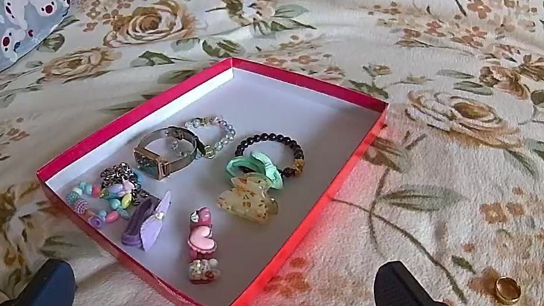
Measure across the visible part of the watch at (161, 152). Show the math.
Actual size: about 6.4 cm
Endpoints: (136, 166), (195, 135)
Size in the image = sqrt((195 - 136)^2 + (166 - 135)^2) = 67 px
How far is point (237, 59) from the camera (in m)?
0.45
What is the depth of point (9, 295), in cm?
24.8
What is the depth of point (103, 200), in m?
0.29
